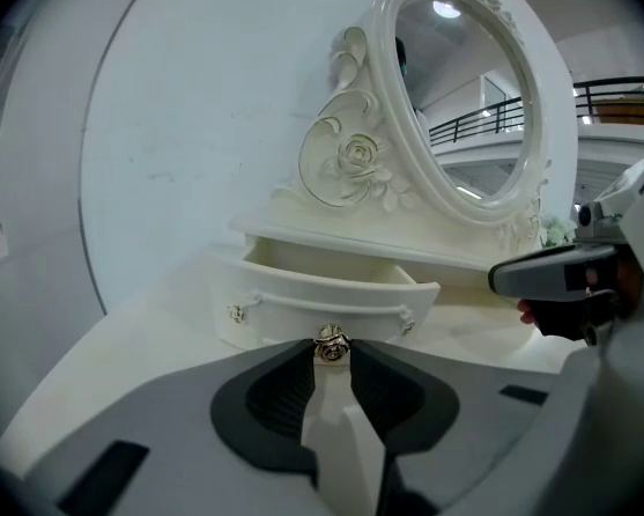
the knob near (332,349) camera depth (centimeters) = 9.9
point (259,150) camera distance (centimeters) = 26.9
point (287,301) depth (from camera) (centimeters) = 10.9
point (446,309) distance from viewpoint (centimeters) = 24.4
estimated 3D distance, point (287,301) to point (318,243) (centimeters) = 5.7
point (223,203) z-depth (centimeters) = 29.5
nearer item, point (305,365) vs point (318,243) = point (305,365)
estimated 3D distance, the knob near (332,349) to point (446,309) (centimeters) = 24.9
